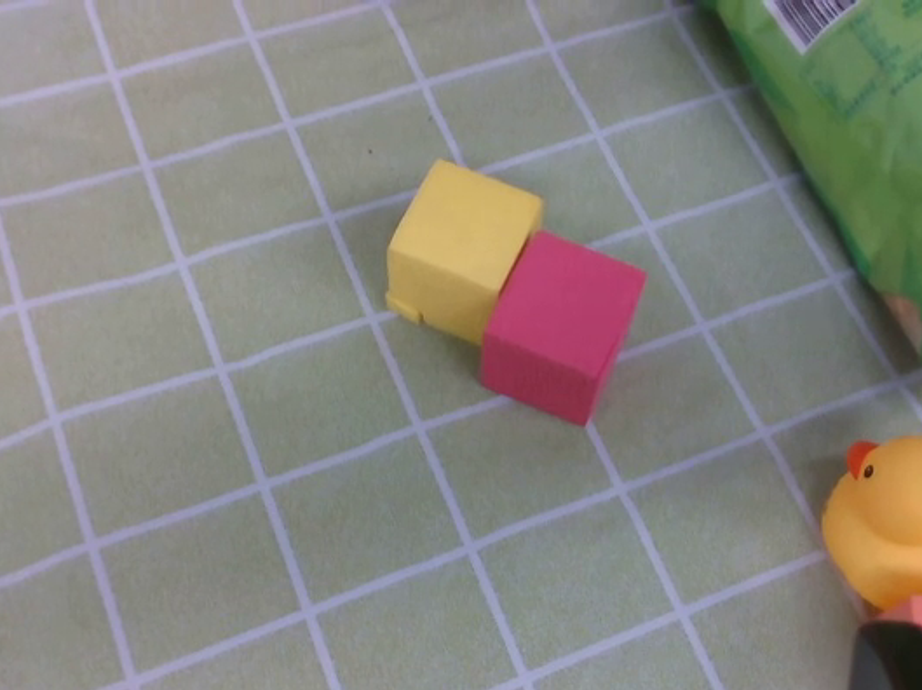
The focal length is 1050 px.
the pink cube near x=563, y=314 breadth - 1.5 inches
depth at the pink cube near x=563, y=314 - 11.9 inches
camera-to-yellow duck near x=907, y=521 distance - 11.1 inches
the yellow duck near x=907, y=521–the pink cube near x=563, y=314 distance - 4.3 inches
